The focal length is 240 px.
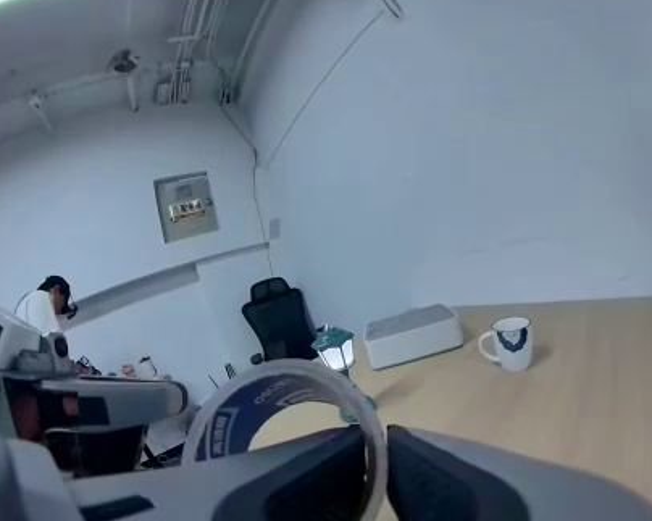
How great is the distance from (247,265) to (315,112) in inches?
51.70

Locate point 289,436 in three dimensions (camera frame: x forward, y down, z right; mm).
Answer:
(413, 344, -87)

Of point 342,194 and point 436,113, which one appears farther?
point 342,194

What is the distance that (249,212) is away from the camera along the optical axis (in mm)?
2217

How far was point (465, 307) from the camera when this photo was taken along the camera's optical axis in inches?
33.00

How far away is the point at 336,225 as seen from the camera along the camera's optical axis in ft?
4.84

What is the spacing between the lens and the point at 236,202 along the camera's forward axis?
2.19 m

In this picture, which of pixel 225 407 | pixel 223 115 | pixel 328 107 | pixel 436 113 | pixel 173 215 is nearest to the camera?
pixel 225 407

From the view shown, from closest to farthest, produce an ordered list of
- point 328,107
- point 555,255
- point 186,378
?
point 555,255 → point 328,107 → point 186,378

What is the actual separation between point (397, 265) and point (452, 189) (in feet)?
1.46

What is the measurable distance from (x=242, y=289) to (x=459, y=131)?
1.90 meters

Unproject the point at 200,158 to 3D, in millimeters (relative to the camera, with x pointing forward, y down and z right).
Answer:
(2101, -912, -1113)

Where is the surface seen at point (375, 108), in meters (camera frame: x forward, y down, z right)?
(1.045, -0.700, 0.197)

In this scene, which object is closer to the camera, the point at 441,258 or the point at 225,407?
the point at 225,407

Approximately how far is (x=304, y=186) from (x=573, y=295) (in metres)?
1.60

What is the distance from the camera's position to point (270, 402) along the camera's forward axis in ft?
0.42

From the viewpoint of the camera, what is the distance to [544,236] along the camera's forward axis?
56.5cm

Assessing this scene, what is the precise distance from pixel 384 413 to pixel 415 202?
32.90 inches

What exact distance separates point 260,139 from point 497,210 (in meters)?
2.05

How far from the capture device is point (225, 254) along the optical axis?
2.08 metres

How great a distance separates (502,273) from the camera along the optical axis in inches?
27.69

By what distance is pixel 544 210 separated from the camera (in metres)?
0.55

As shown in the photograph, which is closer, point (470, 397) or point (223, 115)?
point (470, 397)
